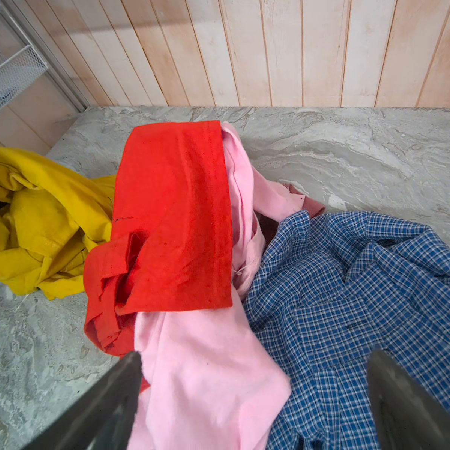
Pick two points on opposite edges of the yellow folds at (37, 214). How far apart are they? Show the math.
Real size: about 19.7 cm
Edge pixels: (30, 293), (43, 157)
Size in the image = sqrt((43 - 30)^2 + (293 - 157)^2) = 137 px
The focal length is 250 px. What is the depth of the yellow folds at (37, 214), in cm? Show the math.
Depth = focal length * real size / size in the image = 250 * 19.7 / 137 = 35.9 cm
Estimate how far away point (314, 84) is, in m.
0.499
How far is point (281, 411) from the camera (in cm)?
20.7
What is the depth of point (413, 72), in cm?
43.3
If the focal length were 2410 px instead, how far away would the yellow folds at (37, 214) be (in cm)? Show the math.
Depth = focal length * real size / size in the image = 2410 * 19.7 / 137 = 346.5 cm
